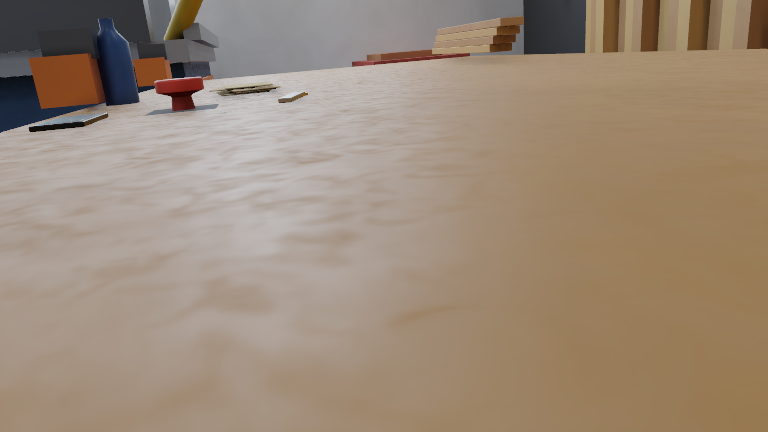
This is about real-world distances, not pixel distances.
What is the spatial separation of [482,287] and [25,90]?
118.85 inches

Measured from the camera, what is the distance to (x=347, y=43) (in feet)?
16.35

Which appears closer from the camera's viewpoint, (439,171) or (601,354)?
(601,354)

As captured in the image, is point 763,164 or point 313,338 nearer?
point 313,338

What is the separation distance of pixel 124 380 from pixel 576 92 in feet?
2.09

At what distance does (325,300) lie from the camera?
16.0 cm

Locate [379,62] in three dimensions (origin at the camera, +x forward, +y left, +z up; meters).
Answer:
(4.103, 0.033, 1.131)

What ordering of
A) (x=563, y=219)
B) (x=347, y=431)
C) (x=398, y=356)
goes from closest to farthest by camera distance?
(x=347, y=431) < (x=398, y=356) < (x=563, y=219)

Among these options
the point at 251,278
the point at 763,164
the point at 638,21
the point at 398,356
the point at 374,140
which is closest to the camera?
the point at 398,356

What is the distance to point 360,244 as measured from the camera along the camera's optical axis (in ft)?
0.67

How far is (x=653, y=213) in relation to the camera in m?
0.21

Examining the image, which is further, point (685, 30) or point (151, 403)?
point (685, 30)

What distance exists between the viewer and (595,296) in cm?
14.9

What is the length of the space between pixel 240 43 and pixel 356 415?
5.07m

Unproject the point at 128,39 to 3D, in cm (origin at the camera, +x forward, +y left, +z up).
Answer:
(246.6, 113.2, 78.2)

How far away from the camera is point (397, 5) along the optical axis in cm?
499.5

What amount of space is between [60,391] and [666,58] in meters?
1.32

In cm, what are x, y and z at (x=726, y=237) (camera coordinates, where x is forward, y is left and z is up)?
(18.1, -11.2, -0.7)

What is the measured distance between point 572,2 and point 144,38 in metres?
3.26

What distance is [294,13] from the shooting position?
4818mm

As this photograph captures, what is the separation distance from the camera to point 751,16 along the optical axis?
243.8 centimetres

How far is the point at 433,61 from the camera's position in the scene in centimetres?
247.7

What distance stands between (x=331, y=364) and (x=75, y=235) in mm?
175
